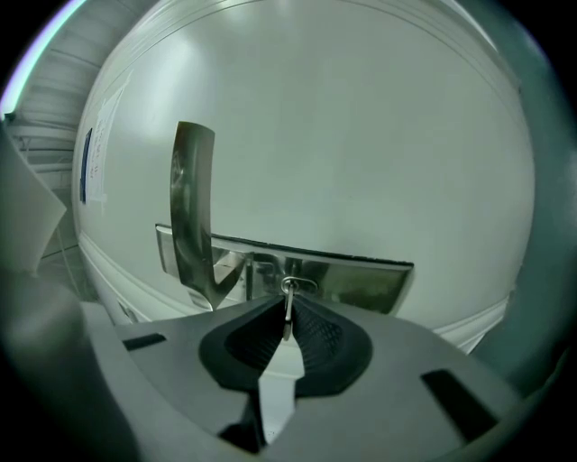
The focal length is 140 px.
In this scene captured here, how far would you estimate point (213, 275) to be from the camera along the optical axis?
93 millimetres

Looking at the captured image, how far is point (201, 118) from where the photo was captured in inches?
4.34

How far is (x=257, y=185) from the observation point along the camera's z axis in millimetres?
120

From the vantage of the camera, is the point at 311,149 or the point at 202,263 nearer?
the point at 202,263

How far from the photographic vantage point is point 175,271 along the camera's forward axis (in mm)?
147

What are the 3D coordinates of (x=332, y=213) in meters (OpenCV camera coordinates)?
(0.039, -0.014, 0.119)

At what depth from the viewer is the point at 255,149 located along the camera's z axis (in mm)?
113

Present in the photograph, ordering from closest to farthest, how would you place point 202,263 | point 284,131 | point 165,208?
point 202,263 → point 284,131 → point 165,208

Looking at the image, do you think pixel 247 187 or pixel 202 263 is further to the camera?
pixel 247 187

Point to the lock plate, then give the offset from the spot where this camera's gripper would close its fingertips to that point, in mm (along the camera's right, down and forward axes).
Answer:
(361, 282), offset (80, 1, 16)

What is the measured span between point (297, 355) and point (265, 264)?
163 mm

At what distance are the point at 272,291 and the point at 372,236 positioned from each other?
0.114 metres

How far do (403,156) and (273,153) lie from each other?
0.409 feet

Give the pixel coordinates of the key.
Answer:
[288, 300]

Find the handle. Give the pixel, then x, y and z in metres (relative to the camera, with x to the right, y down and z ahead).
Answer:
(192, 207), at (-0.056, -0.013, 0.069)

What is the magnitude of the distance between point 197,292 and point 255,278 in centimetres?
6.0

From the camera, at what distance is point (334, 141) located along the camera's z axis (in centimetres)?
10.5

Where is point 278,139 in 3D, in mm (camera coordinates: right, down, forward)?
(-10, -81, 109)

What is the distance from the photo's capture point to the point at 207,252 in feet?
0.275

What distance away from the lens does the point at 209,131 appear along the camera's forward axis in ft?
0.218
